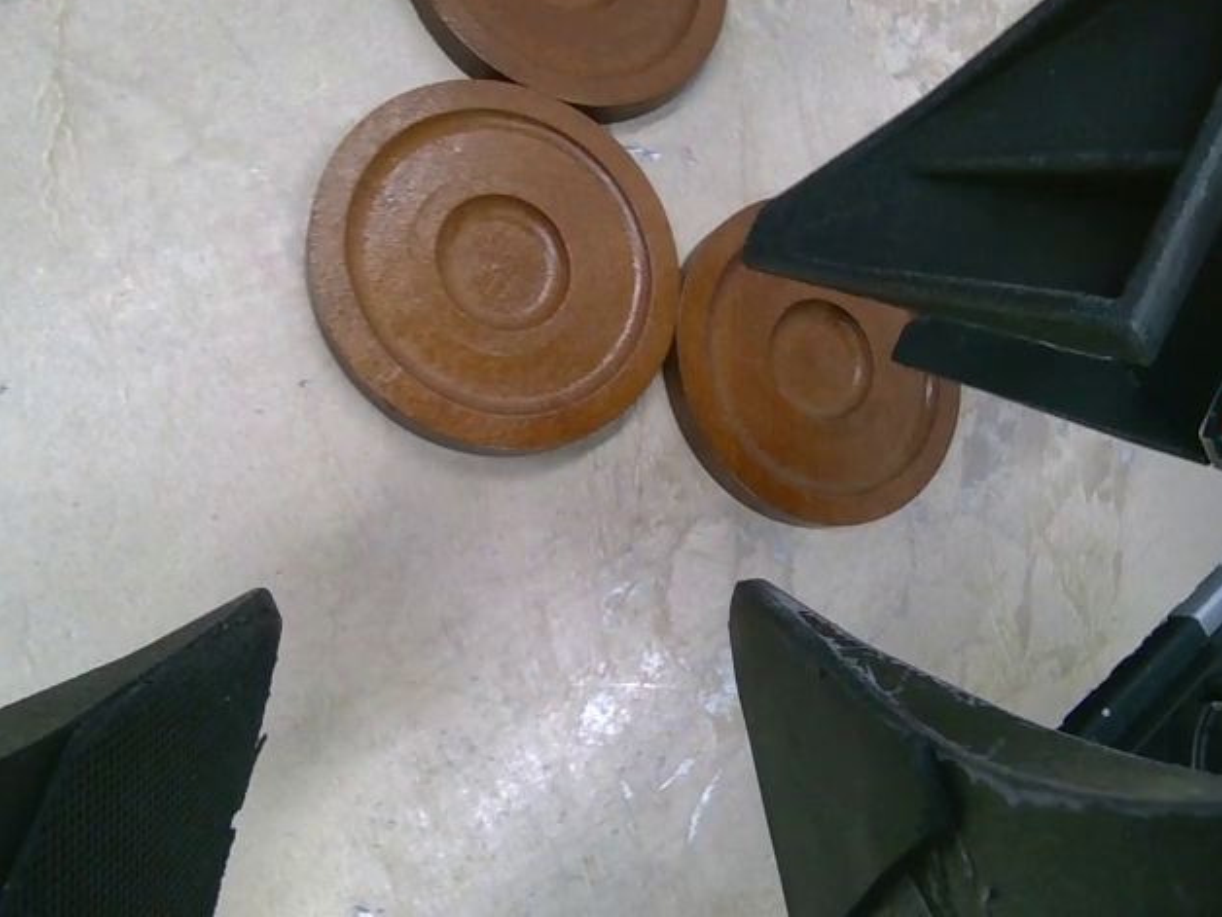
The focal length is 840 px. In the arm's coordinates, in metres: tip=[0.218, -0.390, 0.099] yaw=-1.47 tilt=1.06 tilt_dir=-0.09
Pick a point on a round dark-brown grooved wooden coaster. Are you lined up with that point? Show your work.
Round dark-brown grooved wooden coaster: at (812, 421)
Spot straight below the gripper: (421, 606)
Gap right in the picture ≈ 0.123 m
Gap up in the picture ≈ 0.059 m
Picture right, in the arm's axes = (cos(yaw), sin(yaw)) = (cos(-1.47), sin(-1.47)) = (0.101, -0.995)
Picture up, in the arm's axes = (-sin(yaw), cos(yaw)) = (0.995, 0.101)
Move = gap right · picture right + gap up · picture up = 0.123 · (0.101, -0.995) + 0.059 · (0.995, 0.101) = (0.071, -0.116) m
Goal = tip + move = (0.218, -0.390) + (0.071, -0.116) = (0.289, -0.506) m
Length of the move = √(0.071² + (-0.116)²) = 0.136 m
Lined up (within 0.02 m)? 0.136 ≥ 0.02, so no
